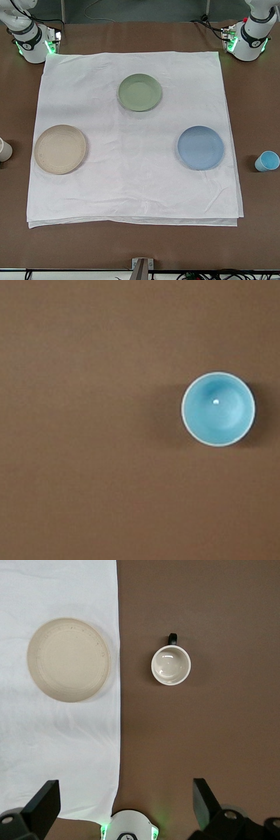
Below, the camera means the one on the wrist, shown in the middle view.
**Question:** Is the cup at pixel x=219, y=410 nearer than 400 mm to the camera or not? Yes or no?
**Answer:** no

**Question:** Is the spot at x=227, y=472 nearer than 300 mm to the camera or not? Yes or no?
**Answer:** no

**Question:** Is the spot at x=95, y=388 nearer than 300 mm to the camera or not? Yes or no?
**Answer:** no

